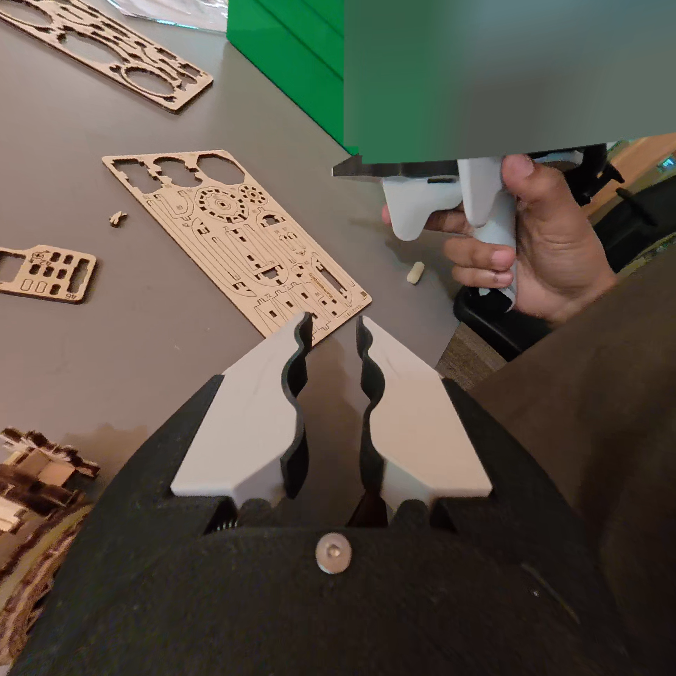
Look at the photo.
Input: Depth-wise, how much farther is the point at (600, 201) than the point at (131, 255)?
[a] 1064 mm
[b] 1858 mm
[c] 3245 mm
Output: [b]
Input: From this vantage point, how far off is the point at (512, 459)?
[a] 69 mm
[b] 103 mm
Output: [a]
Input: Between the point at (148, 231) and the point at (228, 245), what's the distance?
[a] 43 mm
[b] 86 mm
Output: [a]
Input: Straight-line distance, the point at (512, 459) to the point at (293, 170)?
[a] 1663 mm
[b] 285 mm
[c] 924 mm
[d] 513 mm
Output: [b]
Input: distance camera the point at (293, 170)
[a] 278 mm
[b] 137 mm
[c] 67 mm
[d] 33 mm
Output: [a]
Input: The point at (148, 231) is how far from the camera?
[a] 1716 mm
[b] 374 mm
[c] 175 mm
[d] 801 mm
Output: [c]
